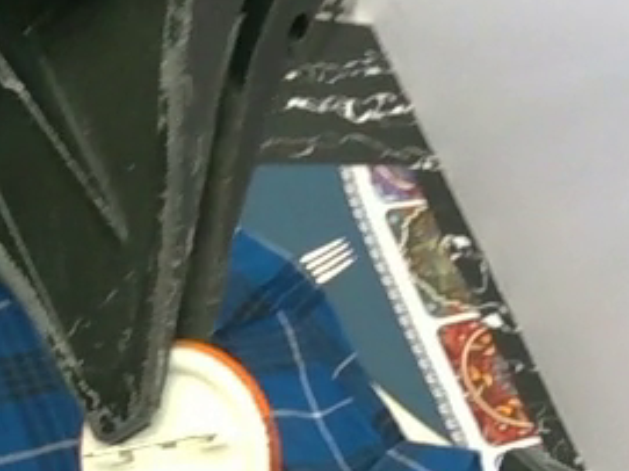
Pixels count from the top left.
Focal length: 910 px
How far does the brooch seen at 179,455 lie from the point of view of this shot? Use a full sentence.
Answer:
The brooch seen at 179,455 is at a depth of 16.1 centimetres.
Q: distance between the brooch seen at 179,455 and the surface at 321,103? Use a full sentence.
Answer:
As the crow flies, the brooch seen at 179,455 to the surface at 321,103 is 70.8 centimetres.
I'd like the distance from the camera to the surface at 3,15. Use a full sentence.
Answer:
The surface at 3,15 appears at a camera distance of 16.1 centimetres.
